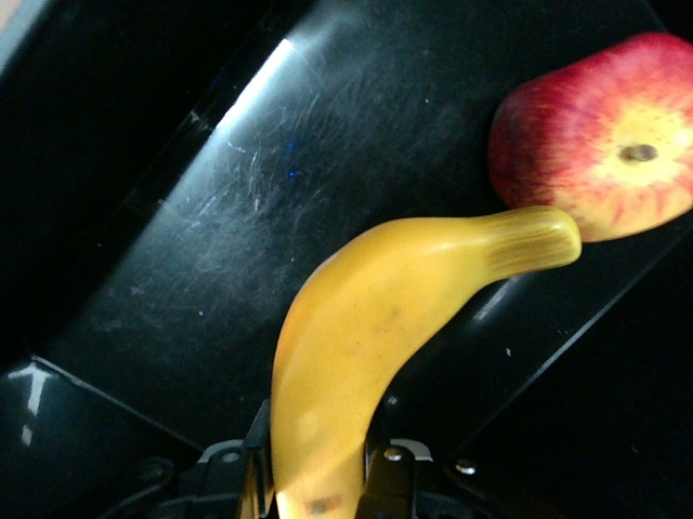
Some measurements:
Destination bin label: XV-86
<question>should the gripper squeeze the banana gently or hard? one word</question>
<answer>Gently</answer>
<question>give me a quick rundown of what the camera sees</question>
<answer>A yellow banana lies at the gripper's dark jaws, with its stem end next to a red and yellow apple on the right. Both are over a shiny, scratched black surface that looks like the inside of a bin or tray.</answer>
<question>Quick one: depth of the glossy box floor at (217, 216)? Tell me briefly.</question>
<answer>Looks like 0.187 m.</answer>
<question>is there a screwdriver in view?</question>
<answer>No, there's no screwdriver in view.</answer>
<question>How far away from the viewer does the yellow banana at (368, 346) sit? Tell me briefly.</question>
<answer>That's 0.113 m.</answer>
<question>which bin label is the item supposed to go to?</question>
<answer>Bin XV-86</answer>
<question>camera to the apple at (605, 142) distance pls
Tell me briefly.</question>
<answer>0.128 m or so.</answer>
